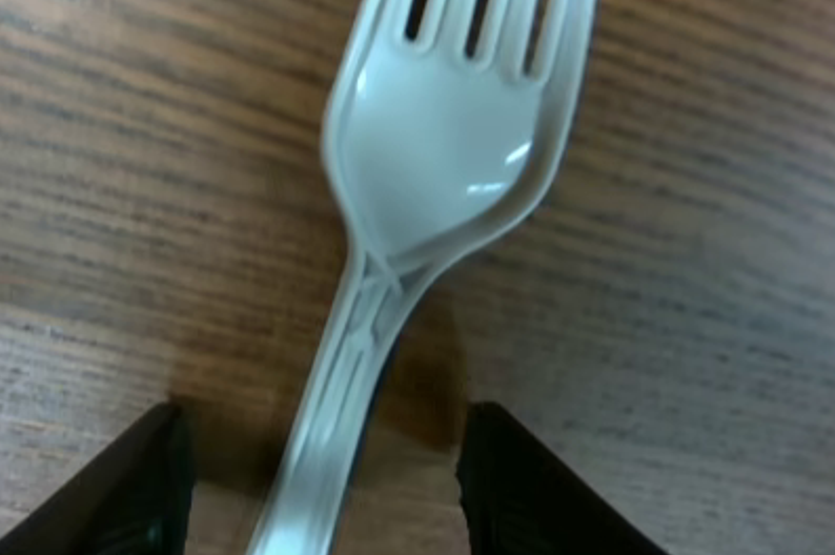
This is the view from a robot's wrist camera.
L/R of the white plastic fork at (x=446, y=120) w.r.t. gripper	Right
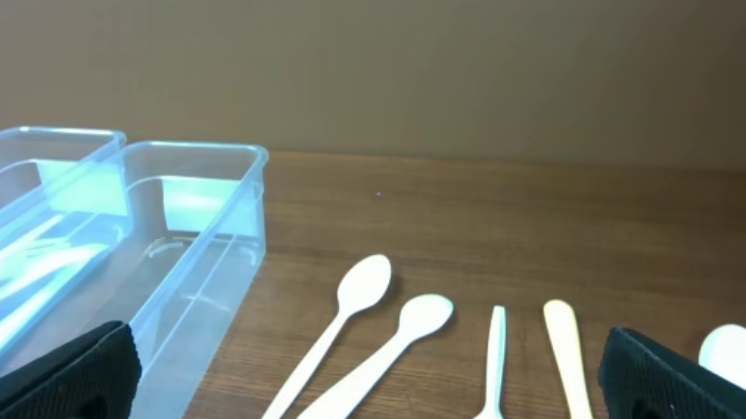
L/R of the yellow spoon at (x=574, y=387) w.r.t. gripper	Right
